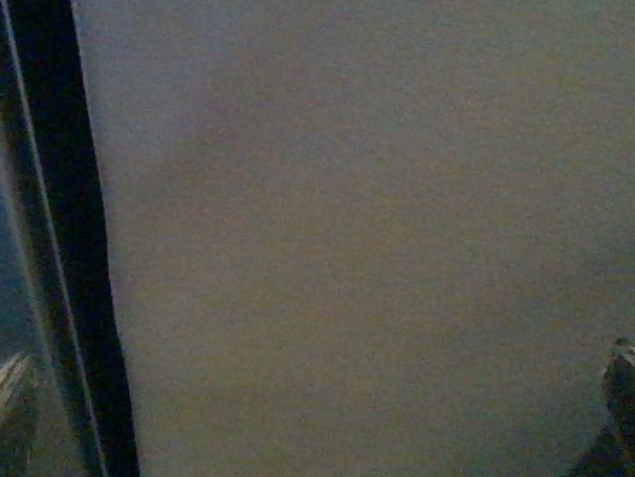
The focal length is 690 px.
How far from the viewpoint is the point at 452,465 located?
0.387 m

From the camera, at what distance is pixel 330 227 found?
0.305m

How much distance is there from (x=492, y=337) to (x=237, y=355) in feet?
0.405

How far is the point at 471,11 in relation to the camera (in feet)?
0.845

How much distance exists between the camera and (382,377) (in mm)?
352

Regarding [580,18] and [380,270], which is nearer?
[580,18]

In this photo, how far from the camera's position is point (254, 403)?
361 mm

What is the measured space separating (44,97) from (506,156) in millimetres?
193

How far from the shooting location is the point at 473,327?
0.336 metres

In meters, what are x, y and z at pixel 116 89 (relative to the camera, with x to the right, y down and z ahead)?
(-0.082, -0.061, 0.270)

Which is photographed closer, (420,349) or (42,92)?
(42,92)

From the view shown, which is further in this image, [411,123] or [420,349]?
[420,349]

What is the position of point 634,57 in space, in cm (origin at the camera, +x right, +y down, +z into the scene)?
(11.9, -6.9, 26.9)

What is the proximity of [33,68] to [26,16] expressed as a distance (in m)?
0.021

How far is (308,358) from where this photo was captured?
34.5 cm

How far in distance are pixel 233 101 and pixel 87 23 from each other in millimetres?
65

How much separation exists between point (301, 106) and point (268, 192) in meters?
0.042

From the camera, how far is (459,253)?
1.030 ft

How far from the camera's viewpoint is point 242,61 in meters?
0.264

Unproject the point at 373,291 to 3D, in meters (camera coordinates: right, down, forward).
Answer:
(0.025, 0.024, 0.324)

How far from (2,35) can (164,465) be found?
0.250 metres
